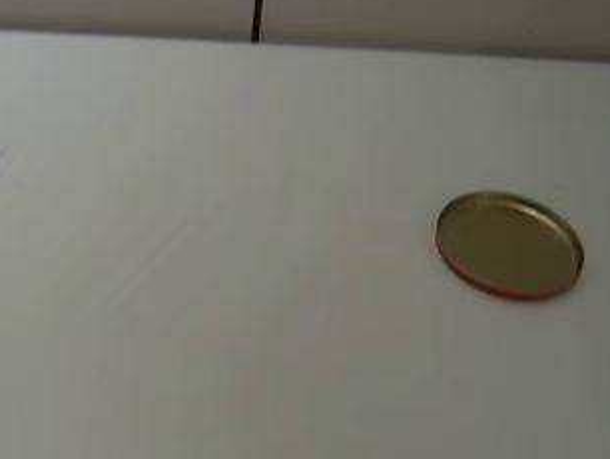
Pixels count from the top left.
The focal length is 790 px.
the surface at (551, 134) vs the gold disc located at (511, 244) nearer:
The gold disc located at (511, 244).
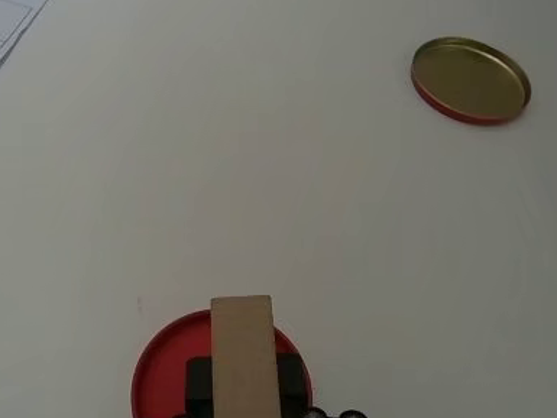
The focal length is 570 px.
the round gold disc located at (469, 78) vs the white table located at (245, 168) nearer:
The white table.
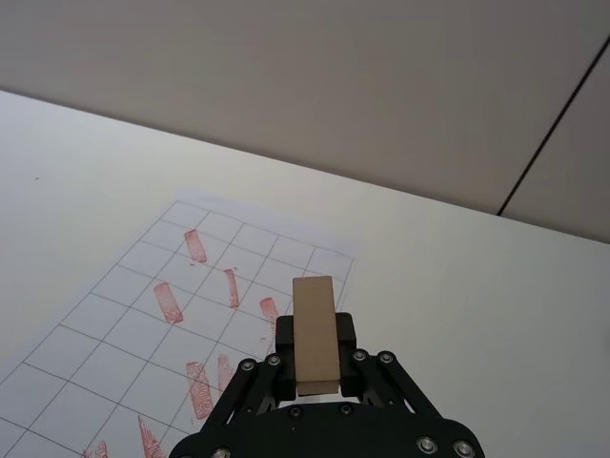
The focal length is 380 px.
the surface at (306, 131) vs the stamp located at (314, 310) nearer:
The stamp located at (314, 310).
